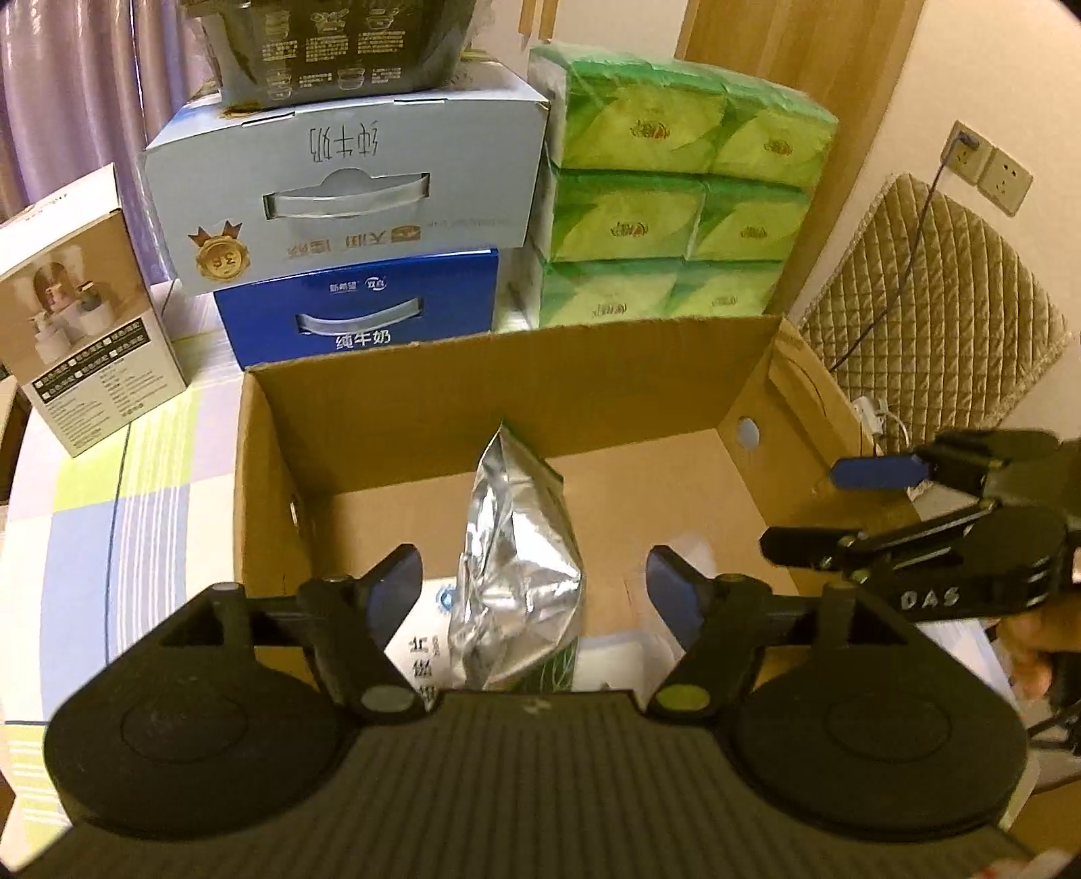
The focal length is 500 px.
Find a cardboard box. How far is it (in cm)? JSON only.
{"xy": [275, 193], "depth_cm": 27.2}
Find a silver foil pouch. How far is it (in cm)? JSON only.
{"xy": [519, 596], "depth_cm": 25.1}
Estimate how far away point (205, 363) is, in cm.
38.0
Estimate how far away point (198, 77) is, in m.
0.744
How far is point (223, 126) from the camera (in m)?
0.224
